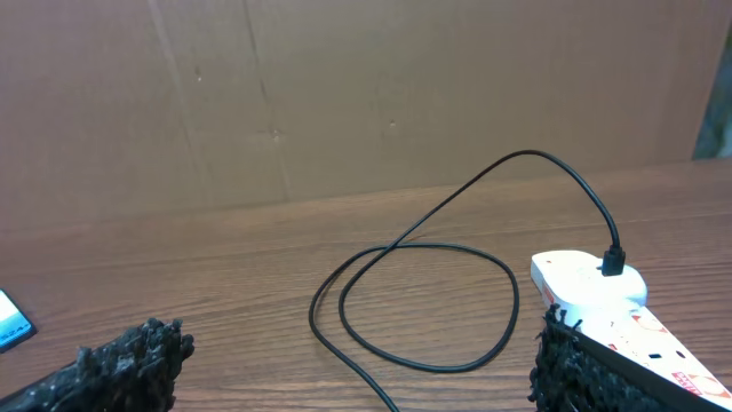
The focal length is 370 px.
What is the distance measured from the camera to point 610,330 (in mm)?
272

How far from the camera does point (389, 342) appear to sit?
13.00 inches

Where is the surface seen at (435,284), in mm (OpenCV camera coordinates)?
(77, 85, 392)

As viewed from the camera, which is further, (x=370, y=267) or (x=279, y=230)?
(x=279, y=230)

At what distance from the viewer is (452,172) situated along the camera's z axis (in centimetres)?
61.4

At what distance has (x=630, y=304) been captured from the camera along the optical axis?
0.275 metres

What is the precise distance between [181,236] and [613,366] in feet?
2.014

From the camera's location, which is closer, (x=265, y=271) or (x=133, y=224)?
(x=265, y=271)

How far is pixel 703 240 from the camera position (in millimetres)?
392

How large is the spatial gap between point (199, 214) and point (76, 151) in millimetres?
237

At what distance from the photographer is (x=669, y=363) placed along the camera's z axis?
24.7 centimetres

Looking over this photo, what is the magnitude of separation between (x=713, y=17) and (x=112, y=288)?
2.862ft

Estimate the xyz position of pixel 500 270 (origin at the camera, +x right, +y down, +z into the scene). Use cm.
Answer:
(14.7, 7.1, 39.6)

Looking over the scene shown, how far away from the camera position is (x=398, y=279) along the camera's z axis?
40.9cm

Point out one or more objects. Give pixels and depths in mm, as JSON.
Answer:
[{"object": "socket", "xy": [594, 292], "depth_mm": 276}]

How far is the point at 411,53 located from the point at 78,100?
540 millimetres

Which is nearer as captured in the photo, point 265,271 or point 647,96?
point 265,271

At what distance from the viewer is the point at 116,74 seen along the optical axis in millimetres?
579
